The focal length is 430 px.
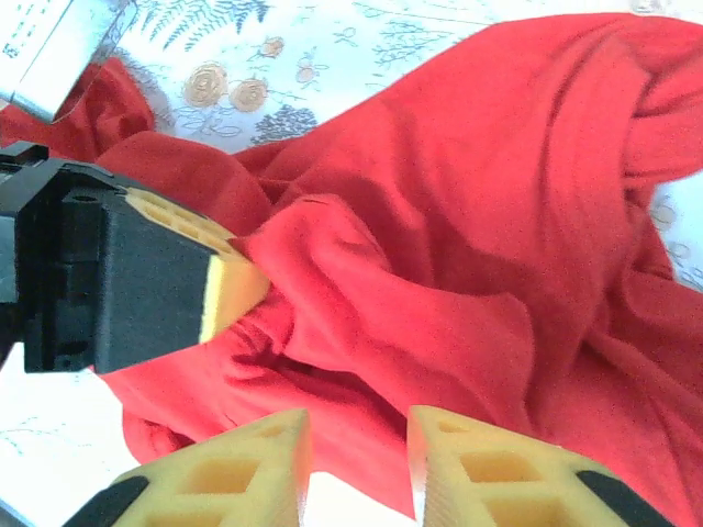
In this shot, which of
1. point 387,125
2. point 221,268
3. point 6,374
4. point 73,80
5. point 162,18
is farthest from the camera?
point 162,18

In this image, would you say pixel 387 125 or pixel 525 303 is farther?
pixel 387 125

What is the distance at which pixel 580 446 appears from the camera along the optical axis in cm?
18.6

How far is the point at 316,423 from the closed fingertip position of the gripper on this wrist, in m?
0.081

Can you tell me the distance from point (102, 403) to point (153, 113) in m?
0.212

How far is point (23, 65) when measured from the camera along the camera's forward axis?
11.2 cm

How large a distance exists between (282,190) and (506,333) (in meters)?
0.146

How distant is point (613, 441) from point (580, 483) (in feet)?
0.509

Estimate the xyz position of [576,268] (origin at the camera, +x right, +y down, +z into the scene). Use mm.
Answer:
(95, 2, 183)

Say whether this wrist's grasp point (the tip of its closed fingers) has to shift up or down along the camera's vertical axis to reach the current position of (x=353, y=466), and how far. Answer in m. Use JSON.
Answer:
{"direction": "down", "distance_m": 0.046}

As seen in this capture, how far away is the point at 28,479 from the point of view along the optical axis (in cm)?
28.3

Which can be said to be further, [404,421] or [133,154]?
[133,154]

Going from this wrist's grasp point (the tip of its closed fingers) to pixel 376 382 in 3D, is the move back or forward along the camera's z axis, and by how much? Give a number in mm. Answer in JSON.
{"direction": "forward", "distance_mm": 66}

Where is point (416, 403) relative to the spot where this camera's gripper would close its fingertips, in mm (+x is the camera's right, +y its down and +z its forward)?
(21, 15, 62)

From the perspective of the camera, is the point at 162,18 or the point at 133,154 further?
the point at 162,18

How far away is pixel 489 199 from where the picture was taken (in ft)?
0.677

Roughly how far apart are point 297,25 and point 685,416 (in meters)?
0.325

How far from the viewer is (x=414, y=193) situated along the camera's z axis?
0.219m

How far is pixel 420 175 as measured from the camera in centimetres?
22.5

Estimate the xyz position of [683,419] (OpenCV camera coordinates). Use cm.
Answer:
(14.0, 6.7, 18.0)

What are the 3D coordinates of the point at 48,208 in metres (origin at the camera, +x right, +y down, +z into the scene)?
(-0.091, -0.016, 0.127)

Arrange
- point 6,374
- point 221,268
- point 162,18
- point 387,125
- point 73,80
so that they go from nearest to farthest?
point 73,80, point 221,268, point 387,125, point 6,374, point 162,18

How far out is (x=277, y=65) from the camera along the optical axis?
0.305 m

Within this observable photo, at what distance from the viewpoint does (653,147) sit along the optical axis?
19.7 cm

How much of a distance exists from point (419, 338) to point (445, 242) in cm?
6.8

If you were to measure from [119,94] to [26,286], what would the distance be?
26.3 cm

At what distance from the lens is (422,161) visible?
229 millimetres
